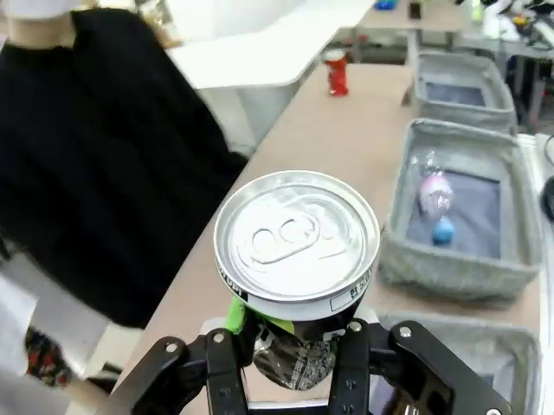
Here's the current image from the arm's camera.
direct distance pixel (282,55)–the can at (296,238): 1186 mm
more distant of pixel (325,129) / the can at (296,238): Pixel (325,129)
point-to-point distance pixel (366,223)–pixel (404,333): 41 mm
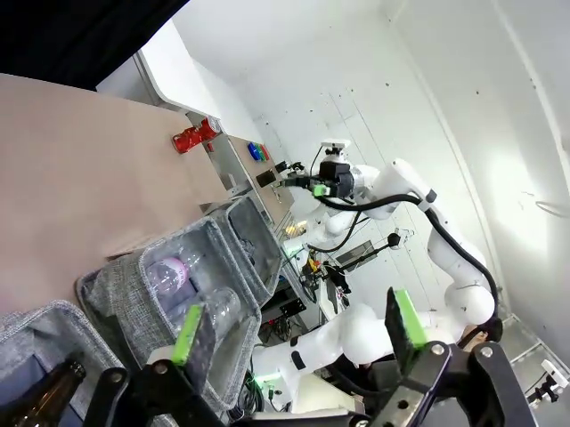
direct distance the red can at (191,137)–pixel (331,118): 2780 mm
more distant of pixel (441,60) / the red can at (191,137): Pixel (441,60)
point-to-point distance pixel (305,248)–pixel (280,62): 2273 mm
